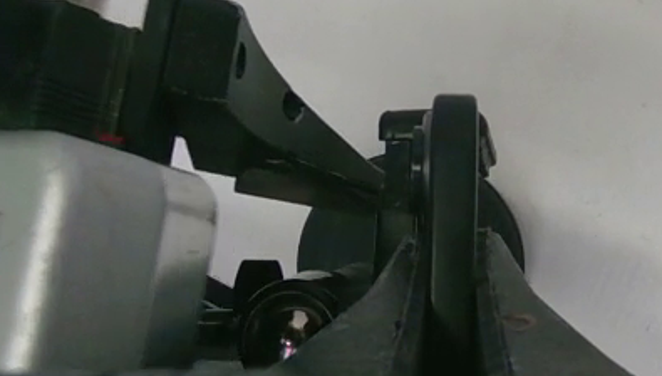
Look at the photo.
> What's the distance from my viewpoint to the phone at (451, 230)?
4.5 inches
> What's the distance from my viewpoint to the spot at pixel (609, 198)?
13.3 inches
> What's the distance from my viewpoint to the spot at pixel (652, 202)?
12.9 inches
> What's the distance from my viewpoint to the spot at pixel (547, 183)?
14.0 inches
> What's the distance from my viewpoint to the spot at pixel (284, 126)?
6.9 inches
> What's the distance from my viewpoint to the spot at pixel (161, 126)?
5.9 inches
